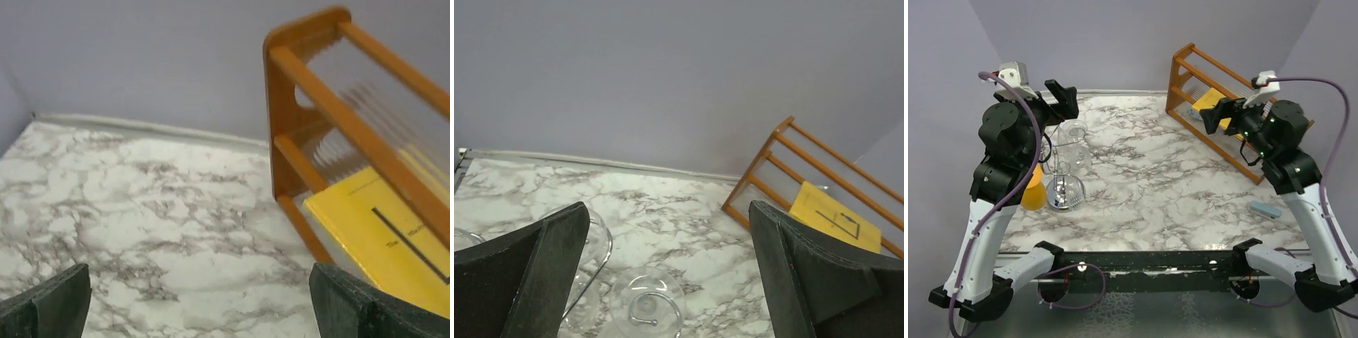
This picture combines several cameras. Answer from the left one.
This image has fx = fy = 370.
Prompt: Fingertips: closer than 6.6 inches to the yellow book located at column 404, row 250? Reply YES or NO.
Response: NO

